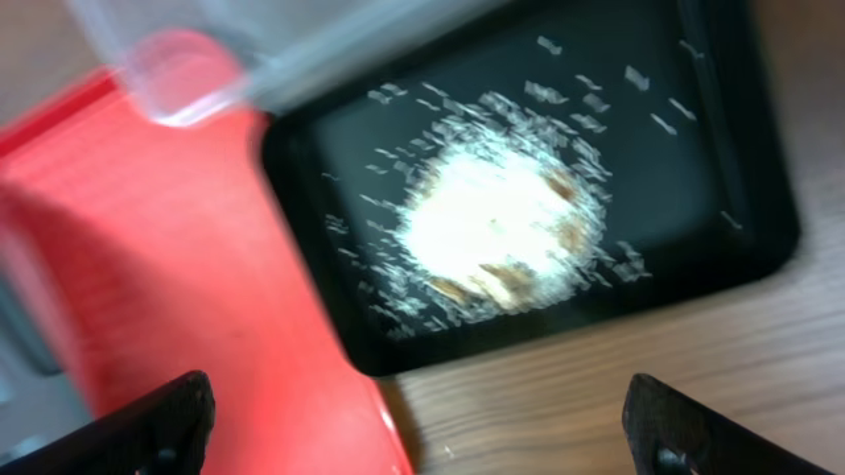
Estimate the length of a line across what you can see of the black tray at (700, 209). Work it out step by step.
Physical size ≈ 26.9 cm
Edges: (294, 231), (769, 107)
Apparent size = √((769 − 294)² + (231 − 107)²) = 491 px
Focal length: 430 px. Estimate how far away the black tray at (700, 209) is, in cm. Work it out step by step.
Depth = focal length × physical size ÷ apparent size = 430 × 26.9 ÷ 491 = 23.6 cm
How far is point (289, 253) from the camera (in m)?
0.324
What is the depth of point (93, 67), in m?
0.320
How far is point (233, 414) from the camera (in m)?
0.382
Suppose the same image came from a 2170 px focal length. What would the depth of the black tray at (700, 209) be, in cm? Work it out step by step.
Depth = focal length × physical size ÷ apparent size = 2170 × 26.9 ÷ 491 = 118.9 cm
